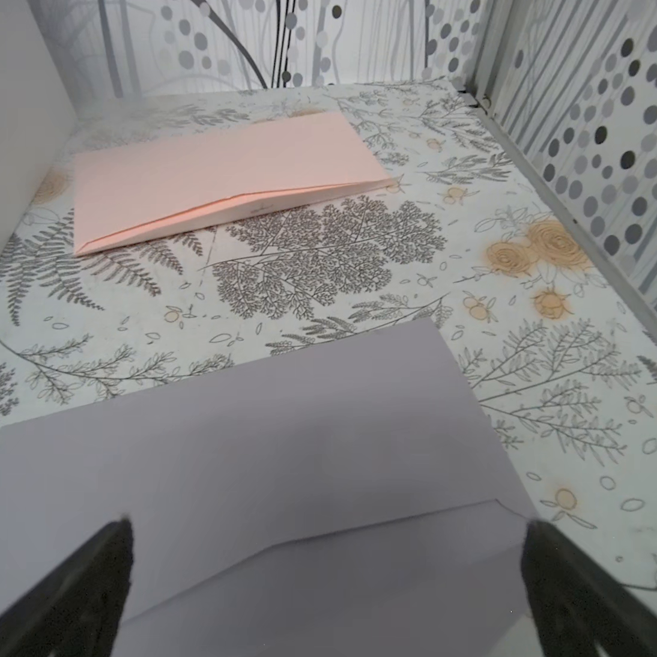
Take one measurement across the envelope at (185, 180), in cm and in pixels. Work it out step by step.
Real span: about 21.7 cm
Edges: (75, 205), (362, 142)
Span in the image = sqrt((362 - 75)^2 + (205 - 142)^2) = 294 px
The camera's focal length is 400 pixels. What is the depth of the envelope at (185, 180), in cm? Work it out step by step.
Depth = focal length * real span / span in the image = 400 * 21.7 / 294 = 29.5 cm
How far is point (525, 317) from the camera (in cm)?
23.4
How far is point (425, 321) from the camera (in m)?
0.230
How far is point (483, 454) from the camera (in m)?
0.185
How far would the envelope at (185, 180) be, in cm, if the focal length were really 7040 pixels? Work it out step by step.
Depth = focal length * real span / span in the image = 7040 * 21.7 / 294 = 519.6 cm
